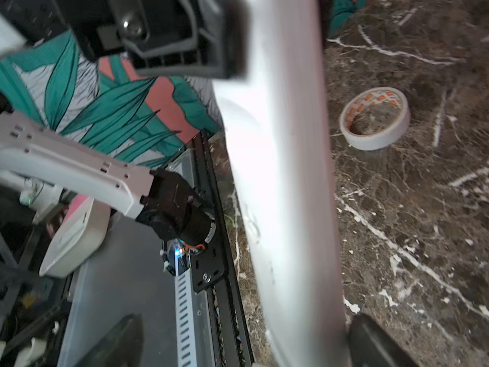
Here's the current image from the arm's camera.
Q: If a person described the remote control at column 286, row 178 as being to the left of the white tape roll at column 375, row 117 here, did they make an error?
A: No.
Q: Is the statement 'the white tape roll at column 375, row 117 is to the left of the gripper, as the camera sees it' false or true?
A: False.
